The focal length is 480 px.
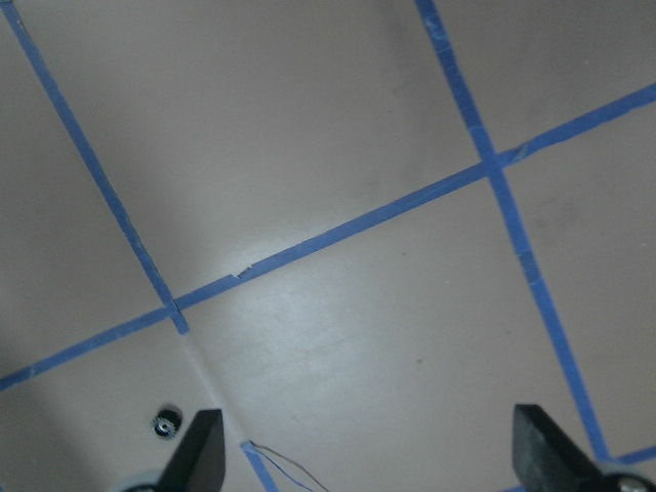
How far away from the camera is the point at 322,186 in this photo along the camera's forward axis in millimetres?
321

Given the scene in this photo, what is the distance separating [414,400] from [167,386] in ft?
0.628

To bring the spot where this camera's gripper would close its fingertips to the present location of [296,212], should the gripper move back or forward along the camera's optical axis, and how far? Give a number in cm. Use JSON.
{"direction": "forward", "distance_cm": 16.7}

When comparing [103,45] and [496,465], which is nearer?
[103,45]

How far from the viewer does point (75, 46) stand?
0.316 meters

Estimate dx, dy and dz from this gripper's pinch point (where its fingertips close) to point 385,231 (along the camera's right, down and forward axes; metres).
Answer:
(0.026, -0.068, 0.163)

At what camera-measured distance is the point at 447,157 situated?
0.307 metres

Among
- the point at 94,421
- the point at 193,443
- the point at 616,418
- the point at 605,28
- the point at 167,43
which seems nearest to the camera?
the point at 193,443

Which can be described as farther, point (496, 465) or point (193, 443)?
point (496, 465)

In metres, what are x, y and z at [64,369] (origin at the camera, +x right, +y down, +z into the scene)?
(-0.213, 0.099, 0.381)

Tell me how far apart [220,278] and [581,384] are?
267 mm

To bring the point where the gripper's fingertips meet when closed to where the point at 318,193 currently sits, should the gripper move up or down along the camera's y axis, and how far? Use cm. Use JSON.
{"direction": "up", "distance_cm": 9.3}

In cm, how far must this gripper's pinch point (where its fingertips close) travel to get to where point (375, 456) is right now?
23.5

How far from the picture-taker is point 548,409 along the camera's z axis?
1.125ft

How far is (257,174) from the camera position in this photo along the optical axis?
0.324 m

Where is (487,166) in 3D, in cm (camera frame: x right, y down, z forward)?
(10.1, -5.1, 30.5)

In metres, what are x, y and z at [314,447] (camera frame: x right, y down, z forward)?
(-0.013, 0.158, 0.373)

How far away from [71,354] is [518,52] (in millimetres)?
388

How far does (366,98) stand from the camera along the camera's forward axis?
11.94 inches

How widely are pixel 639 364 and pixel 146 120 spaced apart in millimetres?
377

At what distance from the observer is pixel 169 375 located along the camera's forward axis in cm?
37.1

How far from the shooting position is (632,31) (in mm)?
277

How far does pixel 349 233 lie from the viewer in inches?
12.86

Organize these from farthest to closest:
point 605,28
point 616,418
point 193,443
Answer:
point 616,418, point 605,28, point 193,443

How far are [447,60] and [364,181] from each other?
9.0cm

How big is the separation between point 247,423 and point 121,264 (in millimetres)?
156
